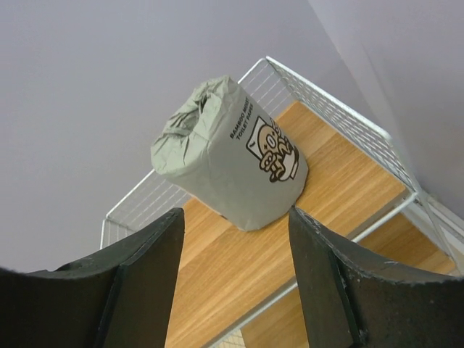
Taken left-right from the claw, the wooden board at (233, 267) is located 0.003m left.
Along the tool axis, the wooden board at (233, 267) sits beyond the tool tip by 0.032m.
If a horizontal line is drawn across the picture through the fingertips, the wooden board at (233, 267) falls below it.
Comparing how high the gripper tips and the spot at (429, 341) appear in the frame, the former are higher.
